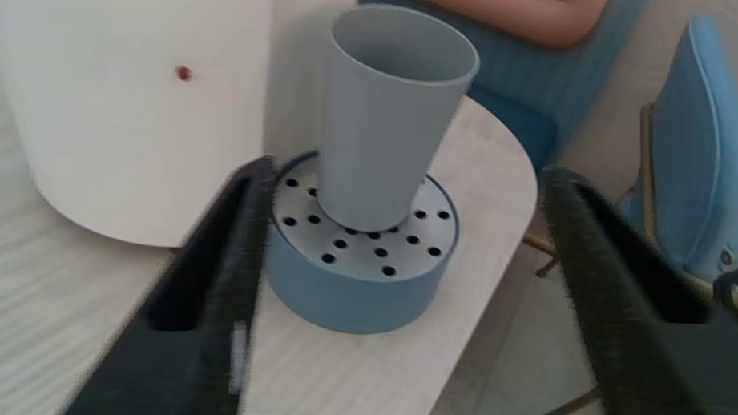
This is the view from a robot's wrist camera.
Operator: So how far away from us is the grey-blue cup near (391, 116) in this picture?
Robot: 247 millimeters.
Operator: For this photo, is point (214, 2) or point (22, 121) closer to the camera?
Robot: Point (214, 2).
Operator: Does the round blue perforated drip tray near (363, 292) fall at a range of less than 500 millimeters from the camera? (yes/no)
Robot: Yes.
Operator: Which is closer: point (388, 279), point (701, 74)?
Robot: Point (388, 279).
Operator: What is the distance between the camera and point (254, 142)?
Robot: 284 millimeters.
